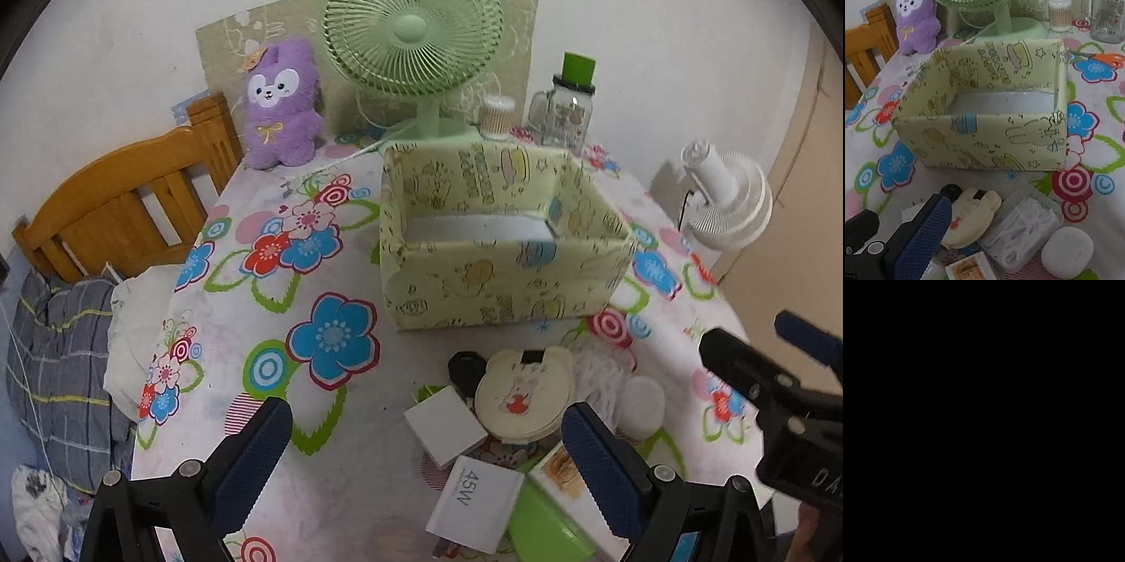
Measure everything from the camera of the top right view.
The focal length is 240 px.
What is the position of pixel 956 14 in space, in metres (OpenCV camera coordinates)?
(-0.097, -0.342, 0.603)

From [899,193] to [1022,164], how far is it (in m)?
0.18

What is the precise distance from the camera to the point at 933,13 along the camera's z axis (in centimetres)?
54.7

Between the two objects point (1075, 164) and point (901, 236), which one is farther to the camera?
point (1075, 164)

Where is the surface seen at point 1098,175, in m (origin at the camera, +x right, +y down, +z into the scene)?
(0.133, 0.044, 0.259)

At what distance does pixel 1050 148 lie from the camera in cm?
24.3

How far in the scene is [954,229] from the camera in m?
0.24

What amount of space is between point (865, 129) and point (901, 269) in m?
0.44

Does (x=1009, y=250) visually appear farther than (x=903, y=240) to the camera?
Yes

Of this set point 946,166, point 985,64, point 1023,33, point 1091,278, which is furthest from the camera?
point 1023,33

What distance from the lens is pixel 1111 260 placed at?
0.644ft

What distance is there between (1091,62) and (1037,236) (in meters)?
0.34

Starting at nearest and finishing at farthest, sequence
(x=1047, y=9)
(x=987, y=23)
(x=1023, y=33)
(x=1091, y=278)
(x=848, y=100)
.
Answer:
(x=1091, y=278)
(x=1023, y=33)
(x=1047, y=9)
(x=987, y=23)
(x=848, y=100)

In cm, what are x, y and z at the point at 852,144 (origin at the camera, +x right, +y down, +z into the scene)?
(-27.0, 1.2, 43.0)

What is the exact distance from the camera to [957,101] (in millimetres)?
400

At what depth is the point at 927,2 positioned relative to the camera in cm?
51.5

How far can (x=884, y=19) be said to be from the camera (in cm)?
60.0

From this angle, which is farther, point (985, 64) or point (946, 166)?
point (985, 64)

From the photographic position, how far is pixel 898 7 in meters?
0.54

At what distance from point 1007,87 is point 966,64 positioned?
0.07 meters

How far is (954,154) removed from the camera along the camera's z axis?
28.9cm

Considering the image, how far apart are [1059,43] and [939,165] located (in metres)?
0.23

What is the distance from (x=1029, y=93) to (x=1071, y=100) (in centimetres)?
6.8
